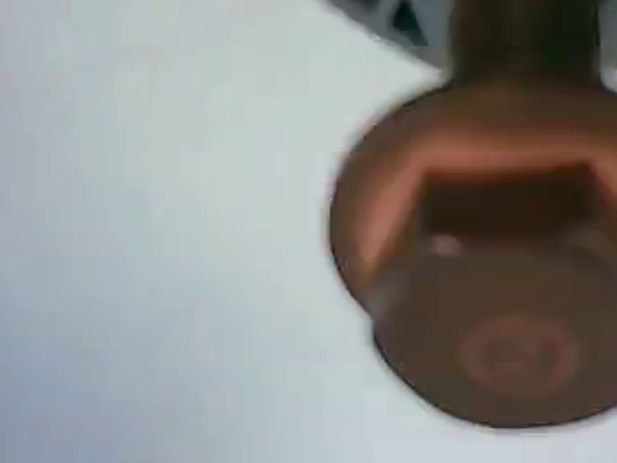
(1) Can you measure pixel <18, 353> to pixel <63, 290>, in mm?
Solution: Close to 32 mm.
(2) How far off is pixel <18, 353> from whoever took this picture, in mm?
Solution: About 334 mm.
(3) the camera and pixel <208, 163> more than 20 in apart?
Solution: No
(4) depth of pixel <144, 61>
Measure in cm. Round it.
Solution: Roughly 36 cm from the viewpoint.
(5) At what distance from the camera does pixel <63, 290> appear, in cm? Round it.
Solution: Depth: 34 cm.
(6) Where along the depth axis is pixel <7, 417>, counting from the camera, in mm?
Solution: 328 mm.
